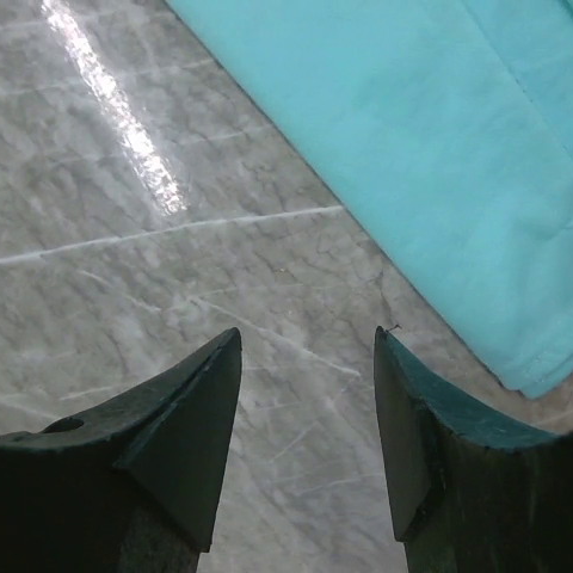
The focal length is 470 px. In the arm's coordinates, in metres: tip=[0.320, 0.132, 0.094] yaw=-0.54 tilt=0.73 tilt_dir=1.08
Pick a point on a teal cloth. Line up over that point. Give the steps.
Teal cloth: at (425, 112)
Going straight down, the gripper lands at: (320, 297)
Gap right in the image ≈ 0.048 m
Gap up in the image ≈ 0.087 m
Image right, in the arm's axes = (cos(yaw), sin(yaw)) = (cos(-0.54), sin(-0.54)) = (0.858, -0.514)
Image up, in the arm's axes = (-sin(yaw), cos(yaw)) = (0.514, 0.858)
Move = gap right × image right + gap up × image up = 0.048 × (0.858, -0.514) + 0.087 × (0.514, 0.858) = (0.086, 0.050) m
New position = tip + move = (0.320, 0.132) + (0.086, 0.050) = (0.406, 0.182) m
Length of the move = √(0.086² + 0.050²) = 0.099 m
Lined up to begin with (within 0.02 m)? 0.099 ≥ 0.02, so no
